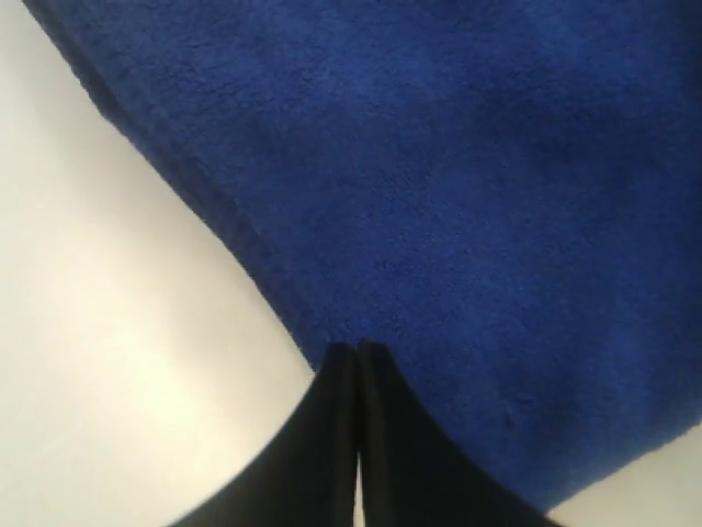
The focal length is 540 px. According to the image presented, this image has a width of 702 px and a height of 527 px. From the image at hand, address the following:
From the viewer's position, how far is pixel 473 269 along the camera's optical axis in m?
0.140

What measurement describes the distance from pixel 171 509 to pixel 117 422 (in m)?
0.027

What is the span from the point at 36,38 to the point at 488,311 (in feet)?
0.451

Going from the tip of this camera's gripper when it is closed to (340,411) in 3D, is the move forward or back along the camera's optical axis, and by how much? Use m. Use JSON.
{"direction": "back", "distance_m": 0.033}

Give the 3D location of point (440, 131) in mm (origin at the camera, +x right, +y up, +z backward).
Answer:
(24, 28, -140)

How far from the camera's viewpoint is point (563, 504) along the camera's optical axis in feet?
0.475

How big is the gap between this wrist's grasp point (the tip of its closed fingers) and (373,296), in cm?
2.4

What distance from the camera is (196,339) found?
0.143 meters

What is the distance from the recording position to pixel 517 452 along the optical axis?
0.137 meters

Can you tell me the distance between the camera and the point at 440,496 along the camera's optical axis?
65mm

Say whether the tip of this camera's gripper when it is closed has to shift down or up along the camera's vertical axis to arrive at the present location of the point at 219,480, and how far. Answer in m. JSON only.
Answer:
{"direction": "down", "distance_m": 0.032}

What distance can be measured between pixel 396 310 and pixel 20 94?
0.369 ft

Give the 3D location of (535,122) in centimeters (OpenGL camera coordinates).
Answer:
(4.8, 3.0, -14.0)

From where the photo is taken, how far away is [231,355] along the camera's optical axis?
0.470 ft

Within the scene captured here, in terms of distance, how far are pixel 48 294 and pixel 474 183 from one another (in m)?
0.116

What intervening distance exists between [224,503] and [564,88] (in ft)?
0.403

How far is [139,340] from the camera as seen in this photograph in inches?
5.64

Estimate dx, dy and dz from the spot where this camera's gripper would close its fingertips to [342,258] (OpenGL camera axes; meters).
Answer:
(-0.003, 0.027, -0.017)

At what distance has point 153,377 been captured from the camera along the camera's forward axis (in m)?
0.143

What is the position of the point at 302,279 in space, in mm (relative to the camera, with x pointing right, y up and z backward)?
(-12, -10, -135)

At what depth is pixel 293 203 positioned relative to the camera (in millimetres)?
135
